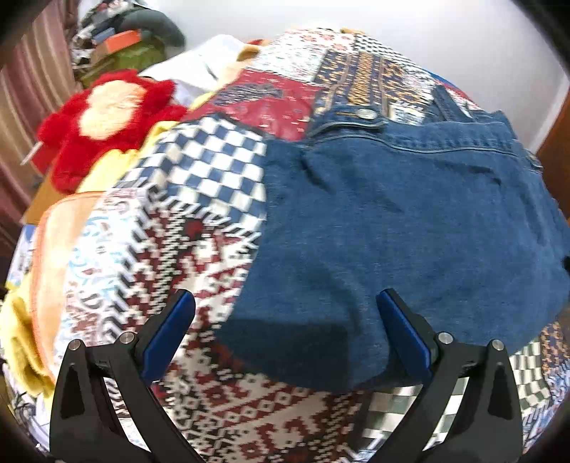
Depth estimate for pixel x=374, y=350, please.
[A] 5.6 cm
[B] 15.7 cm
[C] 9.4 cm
[C] 9.4 cm
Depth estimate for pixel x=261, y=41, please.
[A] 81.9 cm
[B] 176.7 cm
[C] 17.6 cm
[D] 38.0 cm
[D] 38.0 cm
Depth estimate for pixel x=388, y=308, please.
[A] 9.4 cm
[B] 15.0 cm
[A] 9.4 cm
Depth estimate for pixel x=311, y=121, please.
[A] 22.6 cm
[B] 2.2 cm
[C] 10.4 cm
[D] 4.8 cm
[A] 22.6 cm
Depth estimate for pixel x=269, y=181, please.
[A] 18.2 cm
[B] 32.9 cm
[A] 18.2 cm
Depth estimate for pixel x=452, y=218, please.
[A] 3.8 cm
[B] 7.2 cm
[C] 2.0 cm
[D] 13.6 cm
[D] 13.6 cm
